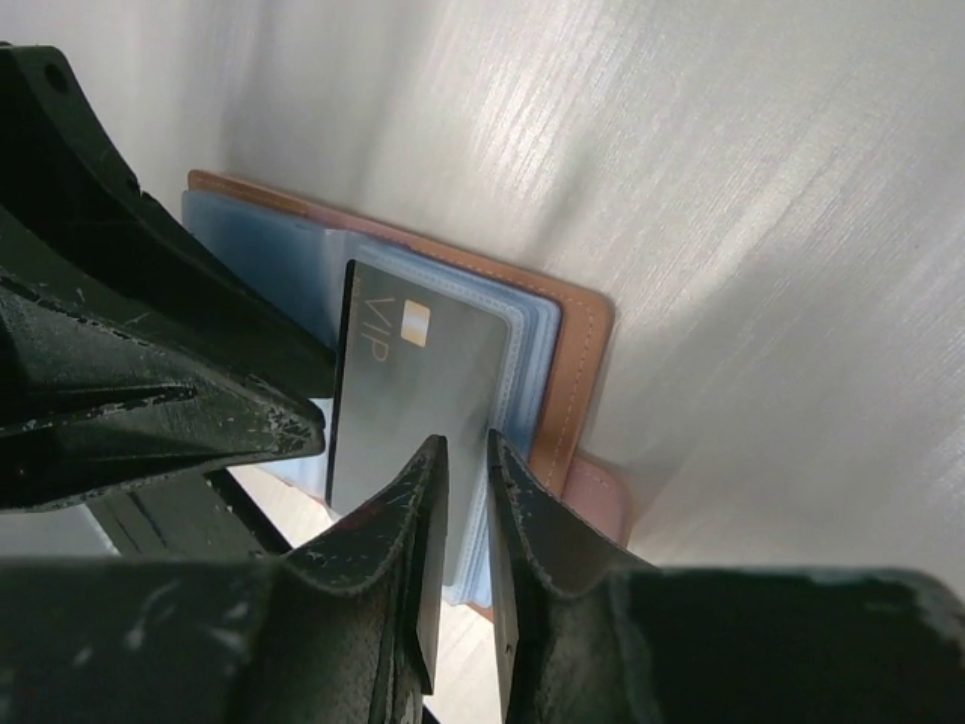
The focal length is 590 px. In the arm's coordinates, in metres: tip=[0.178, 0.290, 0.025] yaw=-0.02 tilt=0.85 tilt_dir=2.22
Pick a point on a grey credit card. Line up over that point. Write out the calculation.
Grey credit card: at (419, 353)
Going straight down, the gripper lands at: (482, 439)
Error right in the image ~ -0.019 m
Error up in the image ~ 0.021 m
Image right, in the arm's axes = (cos(yaw), sin(yaw)) = (cos(-0.02), sin(-0.02)) = (1.000, -0.020)
Image up, in the arm's axes = (-sin(yaw), cos(yaw)) = (0.020, 1.000)
Move = error right * image right + error up * image up = -0.019 * (1.000, -0.020) + 0.021 * (0.020, 1.000) = (-0.019, 0.021) m
New position = tip + move = (0.178, 0.290) + (-0.019, 0.021) = (0.159, 0.311) m
Distance to move = sqrt((-0.019)**2 + 0.021**2) = 0.028 m
Lined up already (within 0.02 m)? 0.028 >= 0.02, so no
